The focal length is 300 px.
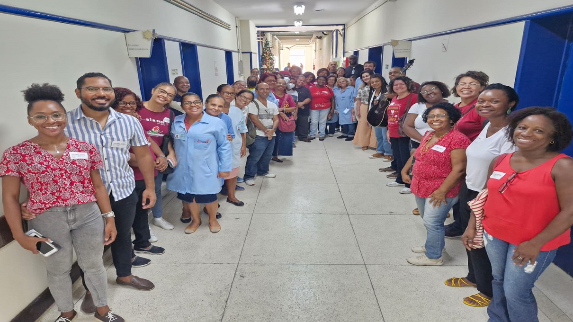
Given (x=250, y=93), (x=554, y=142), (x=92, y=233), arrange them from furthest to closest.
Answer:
1. (x=250, y=93)
2. (x=92, y=233)
3. (x=554, y=142)

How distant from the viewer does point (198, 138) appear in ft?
9.25

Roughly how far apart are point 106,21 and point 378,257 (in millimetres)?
3625

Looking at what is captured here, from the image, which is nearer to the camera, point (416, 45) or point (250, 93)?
point (250, 93)

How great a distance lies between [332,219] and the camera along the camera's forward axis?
3.39 metres

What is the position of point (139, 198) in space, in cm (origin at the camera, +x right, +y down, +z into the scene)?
(-126, 32, 261)

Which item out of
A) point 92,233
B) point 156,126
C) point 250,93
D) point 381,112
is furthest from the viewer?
point 381,112

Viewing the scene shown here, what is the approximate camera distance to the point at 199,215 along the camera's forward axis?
127 inches

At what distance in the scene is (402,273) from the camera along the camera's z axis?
8.16 feet

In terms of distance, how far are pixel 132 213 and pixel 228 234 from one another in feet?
3.58

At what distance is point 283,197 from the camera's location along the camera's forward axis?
3.97 metres

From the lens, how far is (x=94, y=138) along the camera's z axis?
190cm

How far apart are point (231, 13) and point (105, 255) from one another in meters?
8.57

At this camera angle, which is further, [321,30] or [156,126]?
[321,30]

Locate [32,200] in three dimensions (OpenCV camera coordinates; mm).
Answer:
(-1373, 211, 1637)

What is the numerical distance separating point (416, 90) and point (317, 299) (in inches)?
124

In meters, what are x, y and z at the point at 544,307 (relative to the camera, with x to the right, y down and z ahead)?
(1.78, 1.01, 2.11)

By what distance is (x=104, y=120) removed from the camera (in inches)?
76.9

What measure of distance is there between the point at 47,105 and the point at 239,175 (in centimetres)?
322

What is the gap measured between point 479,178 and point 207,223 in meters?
2.60

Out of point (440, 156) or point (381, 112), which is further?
point (381, 112)

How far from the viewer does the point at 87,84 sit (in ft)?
5.98

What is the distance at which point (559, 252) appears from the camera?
2.43m
